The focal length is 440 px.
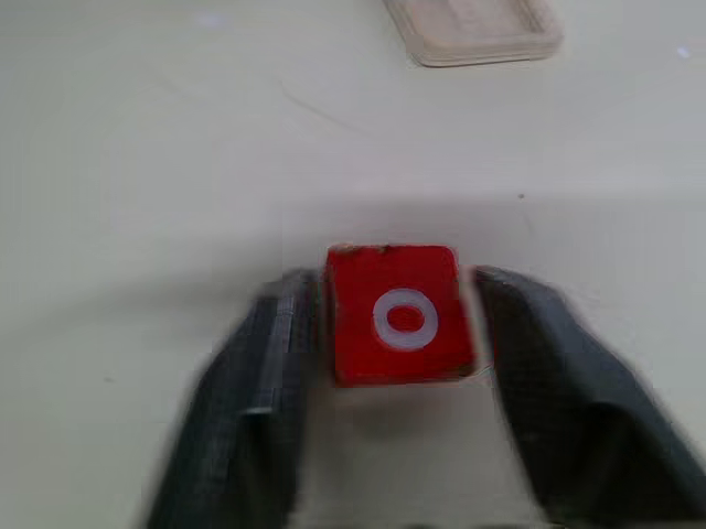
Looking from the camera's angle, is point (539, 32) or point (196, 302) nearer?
point (196, 302)

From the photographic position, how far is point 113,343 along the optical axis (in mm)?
88

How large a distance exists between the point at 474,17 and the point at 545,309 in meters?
0.122

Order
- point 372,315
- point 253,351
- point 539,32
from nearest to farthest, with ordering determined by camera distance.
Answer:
point 253,351 → point 372,315 → point 539,32

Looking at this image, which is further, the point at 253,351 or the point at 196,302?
the point at 196,302

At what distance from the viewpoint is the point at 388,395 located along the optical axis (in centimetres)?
9.6

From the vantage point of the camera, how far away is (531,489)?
7.3 centimetres

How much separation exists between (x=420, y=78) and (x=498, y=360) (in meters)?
0.091

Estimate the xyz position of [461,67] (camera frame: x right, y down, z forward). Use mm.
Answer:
(37, -64, 141)

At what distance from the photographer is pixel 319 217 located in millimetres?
110

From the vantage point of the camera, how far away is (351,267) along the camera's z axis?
10.0 cm

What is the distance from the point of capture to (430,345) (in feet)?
0.299

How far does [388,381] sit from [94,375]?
58 mm

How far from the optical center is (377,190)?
11.6cm

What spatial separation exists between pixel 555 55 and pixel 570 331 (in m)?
0.125

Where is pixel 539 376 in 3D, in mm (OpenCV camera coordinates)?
(32, 19, 71)

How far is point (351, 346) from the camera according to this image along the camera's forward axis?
90mm

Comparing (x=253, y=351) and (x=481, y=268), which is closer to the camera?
(x=253, y=351)

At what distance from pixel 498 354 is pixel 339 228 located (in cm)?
4.8

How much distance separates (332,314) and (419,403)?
27 mm

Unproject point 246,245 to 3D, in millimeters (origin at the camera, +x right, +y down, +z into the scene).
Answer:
(-24, -4, 103)

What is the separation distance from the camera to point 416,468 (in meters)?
0.086

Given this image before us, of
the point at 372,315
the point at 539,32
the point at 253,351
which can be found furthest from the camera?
the point at 539,32
